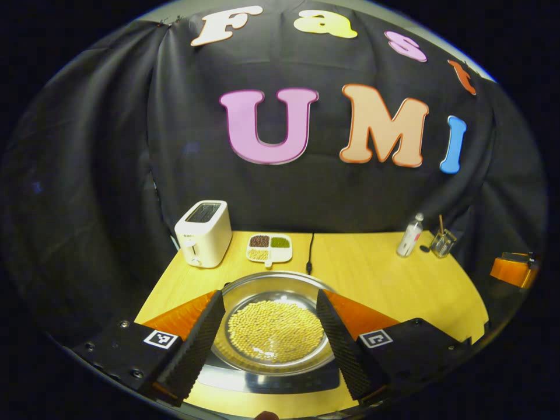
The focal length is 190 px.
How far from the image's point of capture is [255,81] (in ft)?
1.46

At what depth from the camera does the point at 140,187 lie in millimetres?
707

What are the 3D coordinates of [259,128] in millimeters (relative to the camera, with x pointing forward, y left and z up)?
(533, 62, 291)

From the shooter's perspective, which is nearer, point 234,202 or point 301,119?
point 301,119

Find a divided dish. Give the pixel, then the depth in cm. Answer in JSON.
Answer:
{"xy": [269, 248], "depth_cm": 60.1}

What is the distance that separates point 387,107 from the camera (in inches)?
16.87

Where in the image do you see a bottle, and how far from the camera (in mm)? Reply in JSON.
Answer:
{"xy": [410, 235], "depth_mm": 498}

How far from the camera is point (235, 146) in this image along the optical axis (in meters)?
0.57

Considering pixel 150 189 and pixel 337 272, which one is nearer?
pixel 337 272

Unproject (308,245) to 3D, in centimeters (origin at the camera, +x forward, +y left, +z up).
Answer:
(62.3, -10.0, -13.7)

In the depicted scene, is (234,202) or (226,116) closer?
(226,116)

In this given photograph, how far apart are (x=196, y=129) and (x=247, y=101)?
0.22m

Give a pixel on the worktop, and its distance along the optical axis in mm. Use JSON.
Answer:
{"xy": [381, 280], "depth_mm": 436}

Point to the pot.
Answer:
(276, 326)

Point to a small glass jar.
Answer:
(443,242)

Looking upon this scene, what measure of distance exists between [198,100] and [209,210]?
44.9 centimetres

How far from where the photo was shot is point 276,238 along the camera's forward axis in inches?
25.69

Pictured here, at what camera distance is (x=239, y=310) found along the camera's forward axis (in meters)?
0.34

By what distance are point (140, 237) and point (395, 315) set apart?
1.08 meters

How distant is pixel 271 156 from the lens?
1.903 feet

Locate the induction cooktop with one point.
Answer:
[270, 382]

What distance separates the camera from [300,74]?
41.4cm

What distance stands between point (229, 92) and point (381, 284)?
2.606 ft
